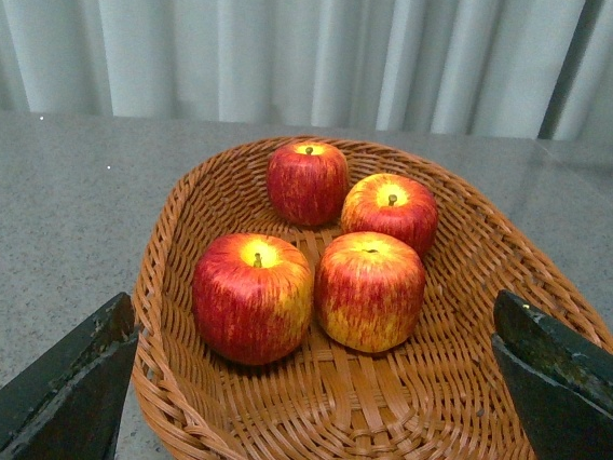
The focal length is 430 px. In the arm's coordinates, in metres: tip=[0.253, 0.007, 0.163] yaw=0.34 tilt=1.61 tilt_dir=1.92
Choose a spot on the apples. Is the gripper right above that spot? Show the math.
Apples: pixel (254, 296)
Spot straight below the gripper: below the image
Error right in the image ≈ -0.013 m
Error up in the image ≈ 0.090 m
Image right, in the arm's axes = (cos(yaw), sin(yaw)) = (cos(0.34), sin(0.34)) = (0.943, 0.333)
Image up, in the arm's axes = (-sin(yaw), cos(yaw)) = (-0.333, 0.943)
Move = error right · image right + error up · image up = -0.013 · (0.943, 0.333) + 0.090 · (-0.333, 0.943) = (-0.042, 0.081) m
Goal = tip + move = (0.253, 0.007) + (-0.042, 0.081) = (0.211, 0.088) m
Distance to move = √((-0.042)² + 0.081²) = 0.091 m
Lined up (within 0.02 m)? 0.091 ≥ 0.02, so no
